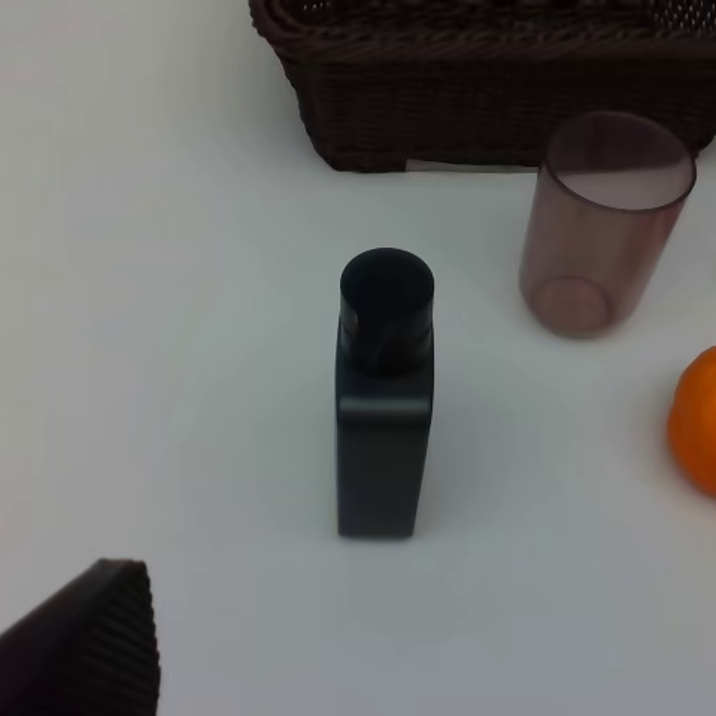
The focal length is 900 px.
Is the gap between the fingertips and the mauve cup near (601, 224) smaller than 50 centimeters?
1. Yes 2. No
1
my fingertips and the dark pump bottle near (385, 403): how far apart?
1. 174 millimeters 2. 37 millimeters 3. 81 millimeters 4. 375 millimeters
1
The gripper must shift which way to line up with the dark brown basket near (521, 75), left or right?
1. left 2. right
2
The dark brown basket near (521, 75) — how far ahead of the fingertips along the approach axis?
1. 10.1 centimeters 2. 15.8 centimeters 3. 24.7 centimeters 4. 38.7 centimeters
4
